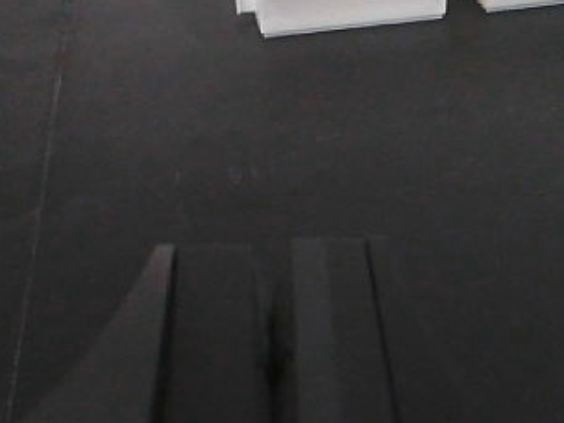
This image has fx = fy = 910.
nearest to cam (point (x=457, y=220)|point (x=479, y=4)) ... point (x=457, y=220)
point (x=479, y=4) ↔ point (x=457, y=220) distance ... 0.26 metres
depth at point (x=472, y=351) ... 0.36 metres
further back: point (x=289, y=104) or point (x=213, y=298) ... point (x=289, y=104)
distance from camera to point (x=209, y=379) ... 0.09 metres
point (x=167, y=74) camera range ... 0.58 metres
